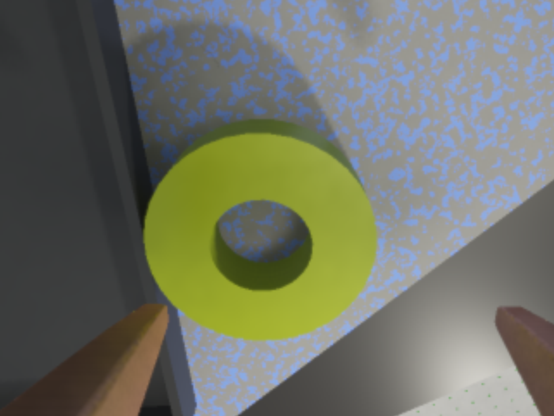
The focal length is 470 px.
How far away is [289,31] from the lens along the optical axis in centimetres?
14.0

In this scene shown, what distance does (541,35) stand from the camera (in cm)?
13.8

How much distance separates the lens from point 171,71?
0.14m

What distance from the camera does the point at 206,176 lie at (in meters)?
0.14

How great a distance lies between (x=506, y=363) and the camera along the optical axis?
18.7 cm

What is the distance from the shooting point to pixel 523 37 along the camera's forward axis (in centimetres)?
13.9
